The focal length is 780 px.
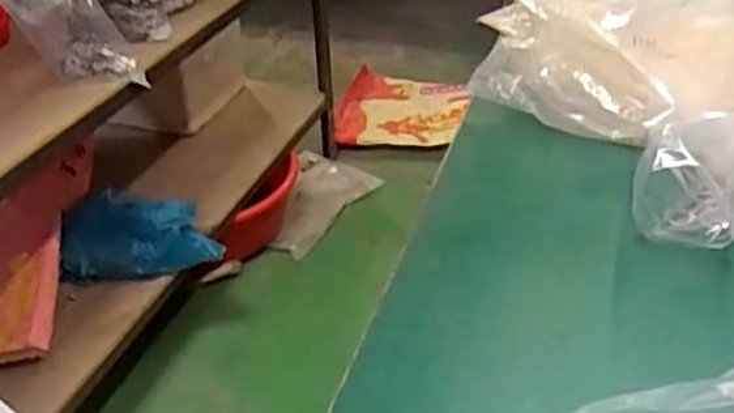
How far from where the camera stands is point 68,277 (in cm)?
135.2

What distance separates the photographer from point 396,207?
1736mm

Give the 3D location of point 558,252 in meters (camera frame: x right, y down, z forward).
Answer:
(0.148, 0.036, 0.601)

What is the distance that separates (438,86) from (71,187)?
1082 millimetres

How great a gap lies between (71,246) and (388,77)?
1.200 meters

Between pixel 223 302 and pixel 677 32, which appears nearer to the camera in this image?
pixel 677 32

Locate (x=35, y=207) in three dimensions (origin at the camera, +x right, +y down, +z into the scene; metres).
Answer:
(-0.564, 0.001, 1.324)

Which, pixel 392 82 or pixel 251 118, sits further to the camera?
pixel 392 82

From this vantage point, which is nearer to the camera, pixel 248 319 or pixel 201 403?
pixel 201 403

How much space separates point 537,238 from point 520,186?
72 mm

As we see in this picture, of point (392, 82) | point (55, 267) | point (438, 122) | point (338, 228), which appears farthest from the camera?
point (392, 82)

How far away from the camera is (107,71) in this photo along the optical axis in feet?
3.719

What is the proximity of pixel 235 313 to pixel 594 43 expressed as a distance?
1.054 m

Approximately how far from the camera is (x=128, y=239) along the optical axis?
134.4 cm

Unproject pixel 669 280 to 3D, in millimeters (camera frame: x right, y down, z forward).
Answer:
(224, 55, 576)

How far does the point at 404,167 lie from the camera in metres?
1.892

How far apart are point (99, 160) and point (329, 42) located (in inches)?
37.34

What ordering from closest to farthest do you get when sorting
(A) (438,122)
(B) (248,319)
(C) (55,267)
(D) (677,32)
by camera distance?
1. (D) (677,32)
2. (C) (55,267)
3. (B) (248,319)
4. (A) (438,122)

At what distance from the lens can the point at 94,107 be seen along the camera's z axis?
3.727 ft

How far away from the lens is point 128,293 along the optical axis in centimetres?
130.8

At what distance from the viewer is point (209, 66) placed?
1.657 meters

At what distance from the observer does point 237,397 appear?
1390 mm

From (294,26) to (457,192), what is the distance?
193.0 centimetres
